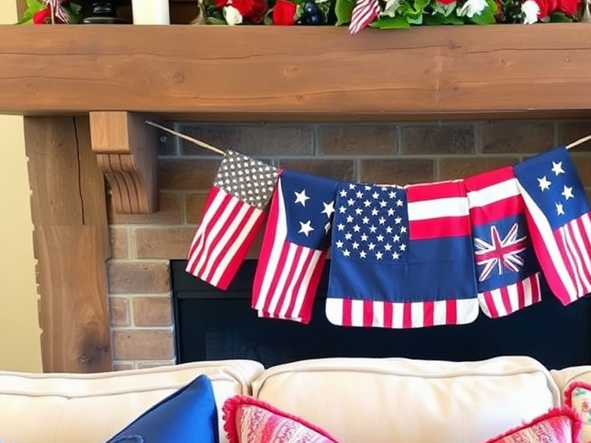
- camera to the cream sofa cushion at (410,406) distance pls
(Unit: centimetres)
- 198.0 centimetres.
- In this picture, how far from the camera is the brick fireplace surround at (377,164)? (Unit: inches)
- 111.9 inches.
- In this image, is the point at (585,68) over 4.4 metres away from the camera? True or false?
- False.
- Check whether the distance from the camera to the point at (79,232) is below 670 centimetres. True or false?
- True.
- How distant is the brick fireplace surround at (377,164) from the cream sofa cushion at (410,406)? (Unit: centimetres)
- 99.1 centimetres.
